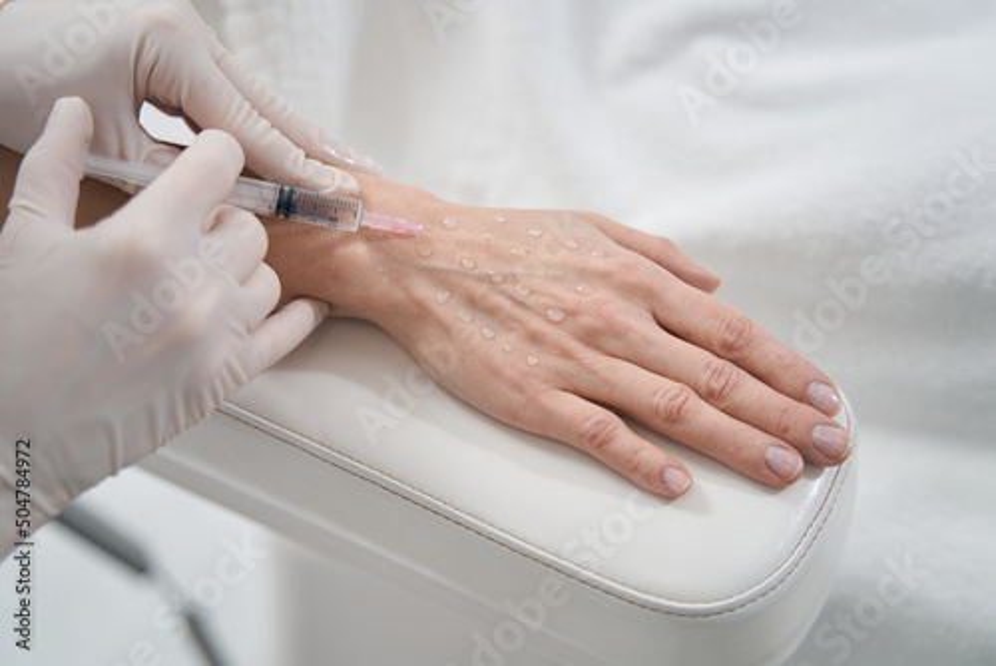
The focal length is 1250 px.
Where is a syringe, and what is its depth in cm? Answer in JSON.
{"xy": [267, 200], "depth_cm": 38.1}
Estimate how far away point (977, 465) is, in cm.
41.3
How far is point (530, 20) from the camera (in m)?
0.464
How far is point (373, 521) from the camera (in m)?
0.363
